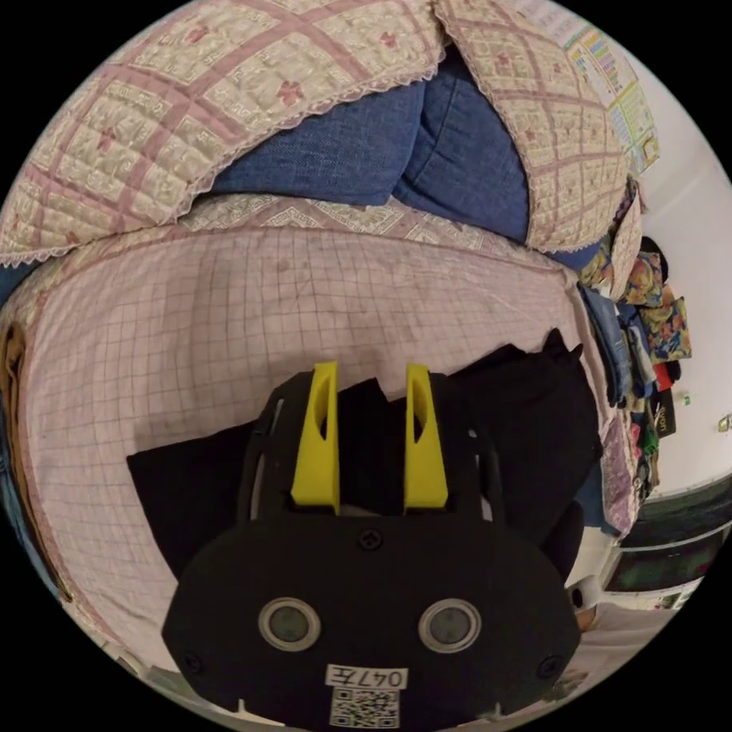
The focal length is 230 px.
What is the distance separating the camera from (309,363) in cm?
27.5

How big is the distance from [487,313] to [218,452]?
1.688ft

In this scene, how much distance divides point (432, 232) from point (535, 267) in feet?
1.67

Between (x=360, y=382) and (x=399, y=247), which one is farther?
(x=399, y=247)

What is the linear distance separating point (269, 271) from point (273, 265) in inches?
0.46

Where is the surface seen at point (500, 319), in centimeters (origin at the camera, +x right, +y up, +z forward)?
(30.3, 10.4, 45.0)

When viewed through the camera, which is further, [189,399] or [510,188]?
[510,188]

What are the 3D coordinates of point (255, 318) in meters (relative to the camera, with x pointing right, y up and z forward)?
(-0.141, 0.060, 0.267)

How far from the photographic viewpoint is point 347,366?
11.54 inches

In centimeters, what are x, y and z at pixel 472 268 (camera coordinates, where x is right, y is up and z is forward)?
(25.2, 23.2, 47.3)

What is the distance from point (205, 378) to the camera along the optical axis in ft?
0.74

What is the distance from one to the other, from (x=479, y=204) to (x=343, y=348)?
53.2 cm

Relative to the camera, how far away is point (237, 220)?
30.5 centimetres

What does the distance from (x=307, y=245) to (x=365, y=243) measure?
4.22 inches

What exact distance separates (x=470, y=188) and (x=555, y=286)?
561mm

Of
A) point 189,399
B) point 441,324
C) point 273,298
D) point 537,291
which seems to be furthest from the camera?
point 537,291

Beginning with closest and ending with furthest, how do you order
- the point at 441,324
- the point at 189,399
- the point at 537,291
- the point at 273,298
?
the point at 189,399, the point at 273,298, the point at 441,324, the point at 537,291

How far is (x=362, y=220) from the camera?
1.340 feet

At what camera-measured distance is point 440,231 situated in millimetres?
488

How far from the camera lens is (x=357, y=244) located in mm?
367

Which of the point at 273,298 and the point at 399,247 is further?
the point at 399,247

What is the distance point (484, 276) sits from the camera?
483 mm

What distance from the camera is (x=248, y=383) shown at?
24.2cm
